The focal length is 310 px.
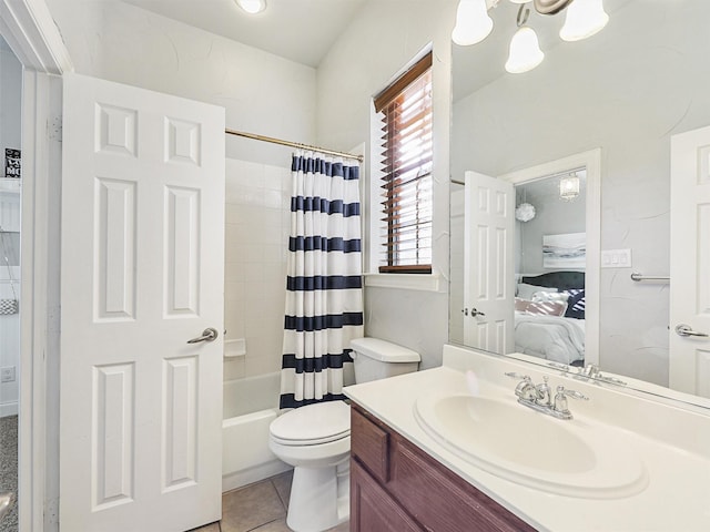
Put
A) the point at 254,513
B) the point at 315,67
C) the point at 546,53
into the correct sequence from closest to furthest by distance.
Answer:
the point at 546,53
the point at 254,513
the point at 315,67

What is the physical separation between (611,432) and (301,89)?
2712 millimetres

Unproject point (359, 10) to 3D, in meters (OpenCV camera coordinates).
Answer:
(0.03, -1.59, 1.94)

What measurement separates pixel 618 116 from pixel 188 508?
2169mm

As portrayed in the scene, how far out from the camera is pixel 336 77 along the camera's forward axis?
223 centimetres

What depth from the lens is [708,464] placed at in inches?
25.7

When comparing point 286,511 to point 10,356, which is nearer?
point 286,511

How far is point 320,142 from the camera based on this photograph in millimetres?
2465

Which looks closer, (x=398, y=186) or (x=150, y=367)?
(x=150, y=367)

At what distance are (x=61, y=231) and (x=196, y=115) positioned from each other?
2.39 ft

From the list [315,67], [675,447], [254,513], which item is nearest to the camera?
[675,447]

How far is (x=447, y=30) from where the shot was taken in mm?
1339

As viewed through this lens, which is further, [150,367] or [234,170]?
[234,170]

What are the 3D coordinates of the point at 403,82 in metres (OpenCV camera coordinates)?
(0.26, -0.98, 1.67)

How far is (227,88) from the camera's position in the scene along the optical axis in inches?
87.0

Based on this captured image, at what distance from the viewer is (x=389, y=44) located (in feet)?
5.57

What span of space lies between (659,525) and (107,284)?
1.73 m

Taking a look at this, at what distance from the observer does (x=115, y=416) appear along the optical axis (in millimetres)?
1310

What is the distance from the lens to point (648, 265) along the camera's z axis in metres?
0.78

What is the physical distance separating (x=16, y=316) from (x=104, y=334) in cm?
175

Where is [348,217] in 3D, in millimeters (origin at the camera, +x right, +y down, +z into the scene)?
(-37, -290, 1881)

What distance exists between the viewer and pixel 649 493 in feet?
1.86

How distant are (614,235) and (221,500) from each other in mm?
1941
